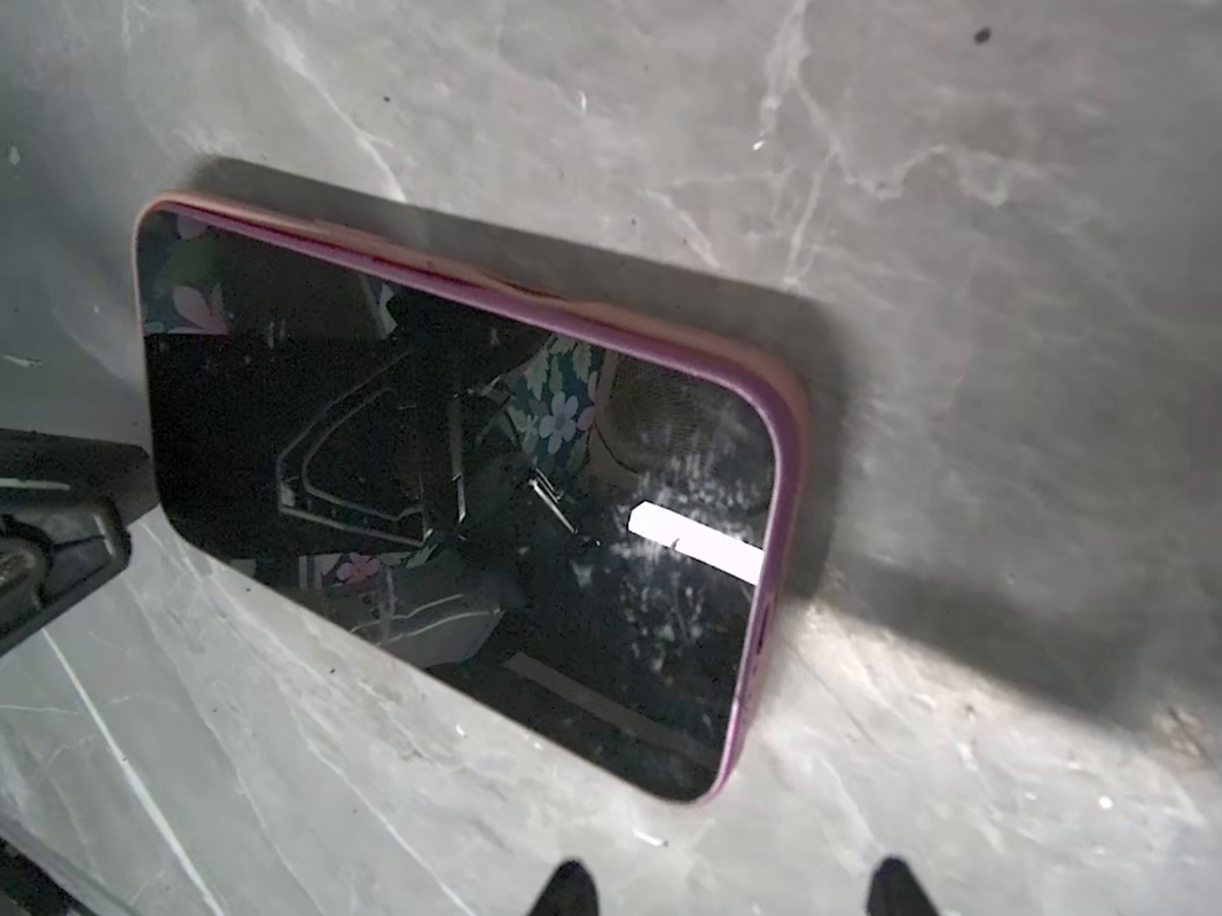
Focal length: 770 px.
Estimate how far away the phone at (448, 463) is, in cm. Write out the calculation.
True size ~ 7.4 cm
Opposite edges: (393, 655), (503, 277)
Size in pixels = sqrt((503 - 393)**2 + (655 - 277)**2) = 394 px
Depth = focal length * true size / size in pixels = 770 * 7.4 / 394 = 14.5 cm
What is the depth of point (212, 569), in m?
0.20
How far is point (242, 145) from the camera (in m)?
0.16
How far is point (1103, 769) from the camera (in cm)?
11.8
